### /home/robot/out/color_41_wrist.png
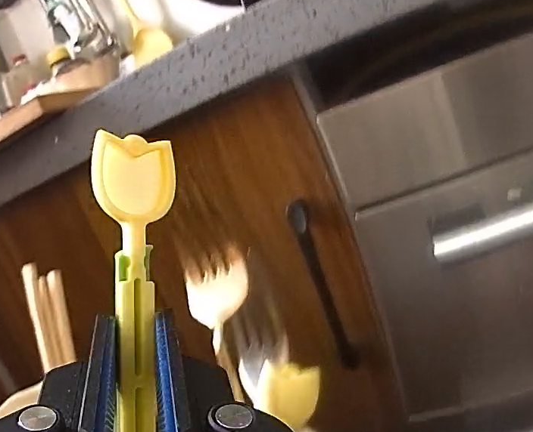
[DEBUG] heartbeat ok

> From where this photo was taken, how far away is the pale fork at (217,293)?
0.181m from the camera.
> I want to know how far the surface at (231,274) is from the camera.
Roughly 0.182m from the viewpoint.
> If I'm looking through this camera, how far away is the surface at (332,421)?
Roughly 0.419m.
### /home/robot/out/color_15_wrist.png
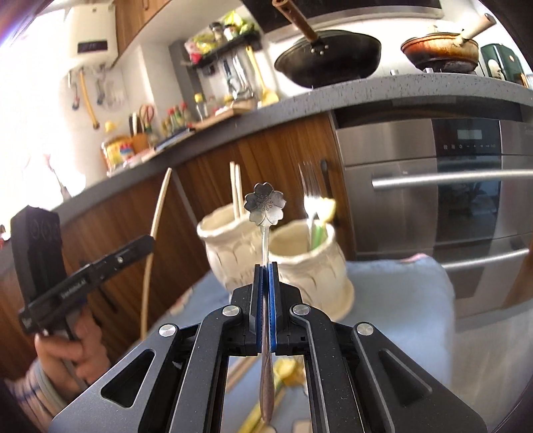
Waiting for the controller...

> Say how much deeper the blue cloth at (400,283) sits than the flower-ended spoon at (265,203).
It's 0.104m farther away.
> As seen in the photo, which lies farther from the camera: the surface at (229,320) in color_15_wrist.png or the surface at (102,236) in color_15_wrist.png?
The surface at (102,236) in color_15_wrist.png, it's more distant.
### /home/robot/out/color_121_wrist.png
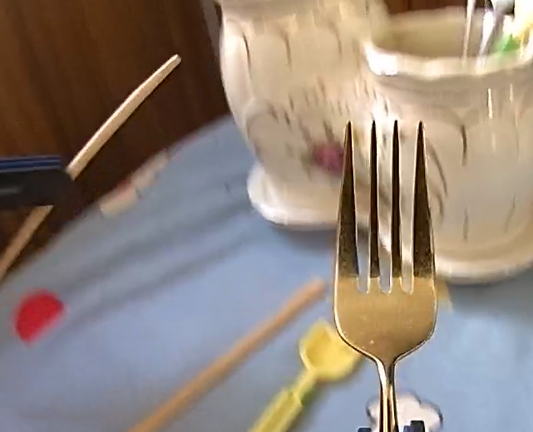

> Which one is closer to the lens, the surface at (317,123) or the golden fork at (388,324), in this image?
The golden fork at (388,324) is the nearer one.
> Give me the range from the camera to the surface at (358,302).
It's about 0.146m away.
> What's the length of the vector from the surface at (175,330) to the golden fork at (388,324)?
Looks like 0.157m.
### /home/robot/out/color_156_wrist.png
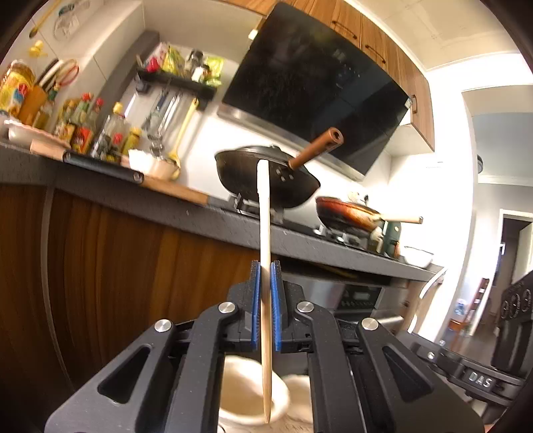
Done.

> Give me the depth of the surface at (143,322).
Roughly 0.305m.
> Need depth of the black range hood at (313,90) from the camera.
Looks like 0.780m.
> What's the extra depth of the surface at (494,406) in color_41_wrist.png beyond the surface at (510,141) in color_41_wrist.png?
The surface at (494,406) in color_41_wrist.png is farther by 0.074m.
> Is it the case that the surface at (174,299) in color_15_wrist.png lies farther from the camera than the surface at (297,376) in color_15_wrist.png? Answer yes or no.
Yes
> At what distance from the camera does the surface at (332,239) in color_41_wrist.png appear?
Depth: 0.357m.
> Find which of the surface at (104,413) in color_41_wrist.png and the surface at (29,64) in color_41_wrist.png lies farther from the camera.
The more distant is the surface at (29,64) in color_41_wrist.png.
